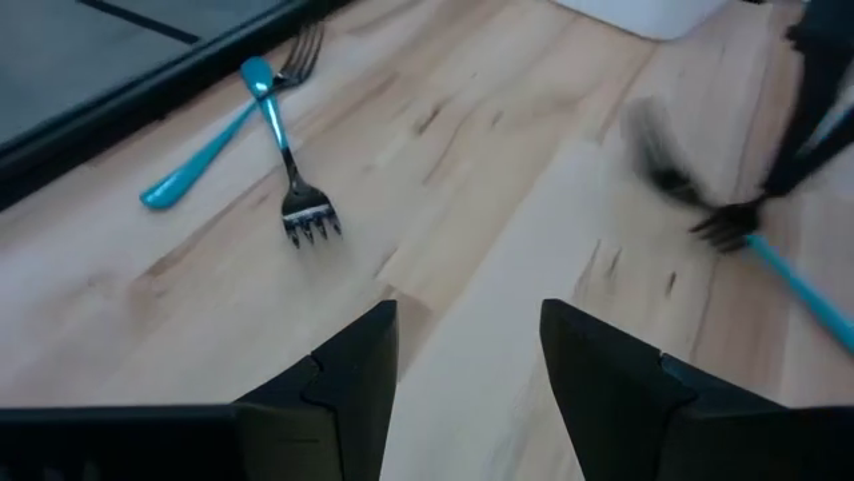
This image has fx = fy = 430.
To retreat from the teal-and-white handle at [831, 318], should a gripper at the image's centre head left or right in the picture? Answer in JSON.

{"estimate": "left"}

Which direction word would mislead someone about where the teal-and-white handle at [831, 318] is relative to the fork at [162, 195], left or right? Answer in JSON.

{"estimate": "left"}

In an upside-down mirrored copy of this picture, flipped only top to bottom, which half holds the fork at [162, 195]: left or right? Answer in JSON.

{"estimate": "left"}

